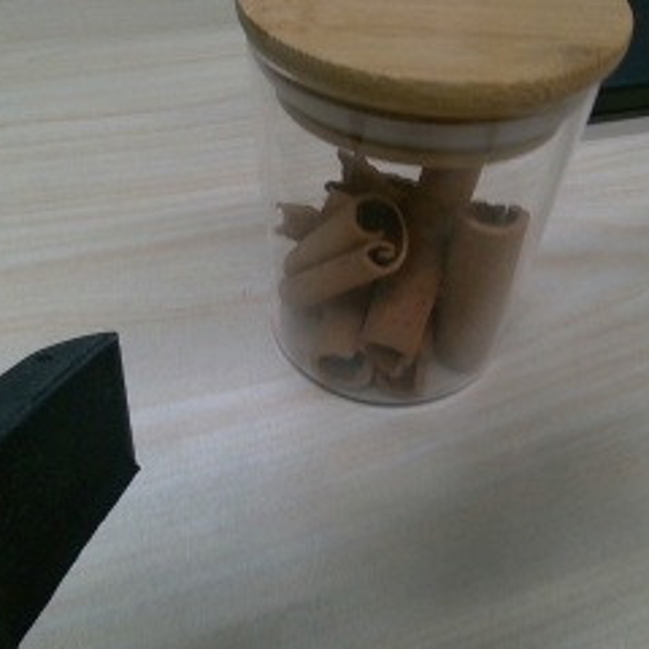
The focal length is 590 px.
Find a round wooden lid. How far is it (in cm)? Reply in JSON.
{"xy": [436, 60], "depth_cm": 8.6}
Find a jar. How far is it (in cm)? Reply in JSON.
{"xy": [428, 95], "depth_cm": 8.5}
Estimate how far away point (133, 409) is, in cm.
14.6
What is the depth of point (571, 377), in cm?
16.0
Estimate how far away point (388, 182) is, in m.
0.100
